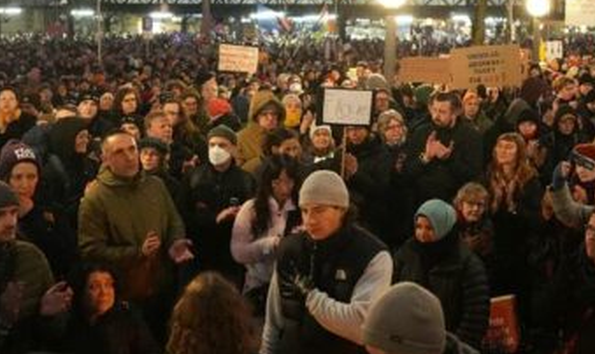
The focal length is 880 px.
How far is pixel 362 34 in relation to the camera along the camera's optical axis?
235 ft

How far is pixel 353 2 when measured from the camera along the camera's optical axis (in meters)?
54.5

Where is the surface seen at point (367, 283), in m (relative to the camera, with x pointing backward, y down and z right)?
(-4.38, 0.52, 0.35)

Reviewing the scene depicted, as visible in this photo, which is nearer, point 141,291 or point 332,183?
point 332,183

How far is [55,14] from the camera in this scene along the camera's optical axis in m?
58.6

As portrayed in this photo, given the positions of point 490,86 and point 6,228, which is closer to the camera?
point 6,228

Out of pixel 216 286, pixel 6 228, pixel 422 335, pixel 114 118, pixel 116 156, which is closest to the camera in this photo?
pixel 422 335

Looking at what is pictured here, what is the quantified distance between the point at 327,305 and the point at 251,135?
190 inches

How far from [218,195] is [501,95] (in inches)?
299

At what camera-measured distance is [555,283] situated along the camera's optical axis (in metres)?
4.40

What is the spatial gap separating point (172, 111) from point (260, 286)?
354cm

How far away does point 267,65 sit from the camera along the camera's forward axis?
870 inches

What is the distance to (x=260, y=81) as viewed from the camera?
16.7 metres

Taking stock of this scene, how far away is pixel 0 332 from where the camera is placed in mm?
4279

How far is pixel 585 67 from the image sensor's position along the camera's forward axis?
19.9 metres

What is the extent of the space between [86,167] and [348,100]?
2.53 metres

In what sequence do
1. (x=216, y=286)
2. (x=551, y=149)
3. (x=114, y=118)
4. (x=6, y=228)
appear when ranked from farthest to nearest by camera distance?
(x=114, y=118), (x=551, y=149), (x=6, y=228), (x=216, y=286)

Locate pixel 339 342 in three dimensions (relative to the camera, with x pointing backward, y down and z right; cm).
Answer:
(-451, 82, 22)

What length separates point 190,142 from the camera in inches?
367

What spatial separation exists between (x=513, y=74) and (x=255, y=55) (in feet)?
12.6

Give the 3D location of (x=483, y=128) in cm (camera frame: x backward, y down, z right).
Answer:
(-1005, -56, 217)

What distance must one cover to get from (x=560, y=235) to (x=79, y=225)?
319 cm

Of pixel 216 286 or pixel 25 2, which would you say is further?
pixel 25 2
